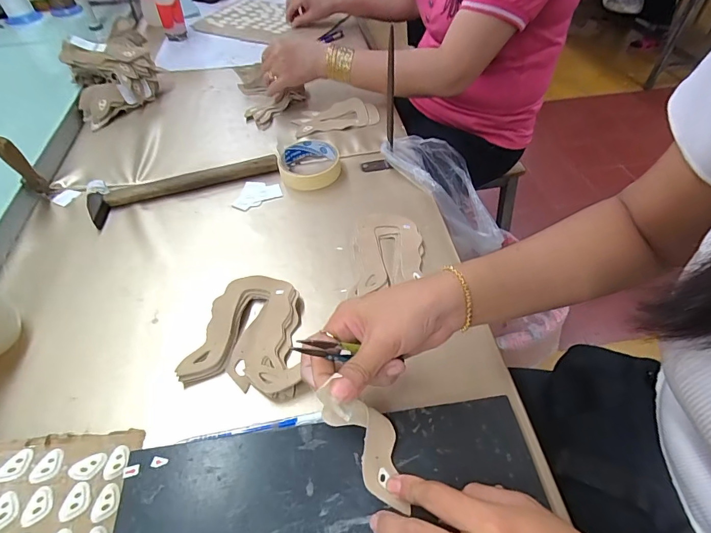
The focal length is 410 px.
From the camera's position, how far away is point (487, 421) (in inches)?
12.79

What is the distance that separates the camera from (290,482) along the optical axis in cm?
30.1

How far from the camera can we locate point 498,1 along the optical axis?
1.898 ft

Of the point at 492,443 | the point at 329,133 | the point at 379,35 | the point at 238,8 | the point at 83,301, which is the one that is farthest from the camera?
the point at 238,8

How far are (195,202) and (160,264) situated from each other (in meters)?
0.109

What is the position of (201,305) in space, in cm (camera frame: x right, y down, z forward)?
(-16.3, 4.2, 43.3)

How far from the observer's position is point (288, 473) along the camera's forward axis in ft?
0.999

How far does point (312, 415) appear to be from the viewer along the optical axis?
13.64 inches

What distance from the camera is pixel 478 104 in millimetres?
753

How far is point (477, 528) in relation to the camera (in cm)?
23.8

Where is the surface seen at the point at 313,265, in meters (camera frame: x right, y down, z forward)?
(-0.048, -0.001, 0.469)

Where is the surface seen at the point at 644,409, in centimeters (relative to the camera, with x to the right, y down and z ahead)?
(24.2, 12.0, 34.2)

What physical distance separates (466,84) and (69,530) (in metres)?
0.710

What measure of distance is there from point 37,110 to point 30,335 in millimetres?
884

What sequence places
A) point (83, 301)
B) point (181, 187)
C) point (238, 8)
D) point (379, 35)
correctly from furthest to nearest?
point (238, 8) > point (379, 35) > point (181, 187) > point (83, 301)

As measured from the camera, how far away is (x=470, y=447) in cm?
31.2

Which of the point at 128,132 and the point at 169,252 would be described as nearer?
the point at 169,252

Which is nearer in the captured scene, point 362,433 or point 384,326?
point 384,326

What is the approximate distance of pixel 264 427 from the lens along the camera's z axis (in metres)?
0.341

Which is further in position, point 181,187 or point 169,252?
point 181,187

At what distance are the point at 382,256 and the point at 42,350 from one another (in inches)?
14.24

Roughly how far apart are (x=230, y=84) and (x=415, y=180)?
426 millimetres

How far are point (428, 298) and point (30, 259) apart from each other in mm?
475
